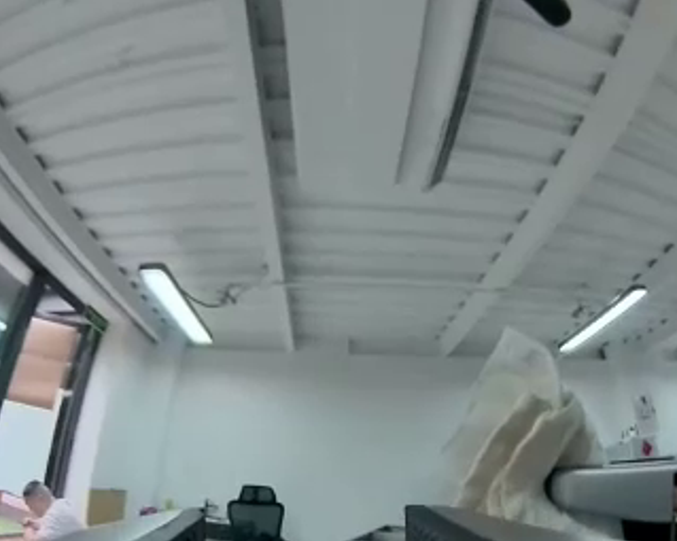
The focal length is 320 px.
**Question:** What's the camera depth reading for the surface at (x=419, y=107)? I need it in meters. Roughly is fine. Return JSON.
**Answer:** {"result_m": 1.5}

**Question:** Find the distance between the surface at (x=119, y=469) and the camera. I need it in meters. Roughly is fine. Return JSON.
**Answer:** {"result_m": 2.6}

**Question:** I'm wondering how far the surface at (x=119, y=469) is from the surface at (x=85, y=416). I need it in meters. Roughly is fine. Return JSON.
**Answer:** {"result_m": 0.7}

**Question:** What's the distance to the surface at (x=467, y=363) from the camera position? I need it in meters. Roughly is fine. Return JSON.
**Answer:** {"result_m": 4.0}

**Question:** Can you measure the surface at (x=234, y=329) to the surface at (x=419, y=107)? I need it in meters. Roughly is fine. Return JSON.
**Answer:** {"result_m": 3.0}

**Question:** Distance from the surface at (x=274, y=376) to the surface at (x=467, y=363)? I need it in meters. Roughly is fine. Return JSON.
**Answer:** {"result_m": 2.5}

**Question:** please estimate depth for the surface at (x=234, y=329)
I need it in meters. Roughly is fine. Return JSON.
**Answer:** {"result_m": 3.6}

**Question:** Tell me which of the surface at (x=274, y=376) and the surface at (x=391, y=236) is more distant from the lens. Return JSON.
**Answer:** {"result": "surface at (x=274, y=376)"}

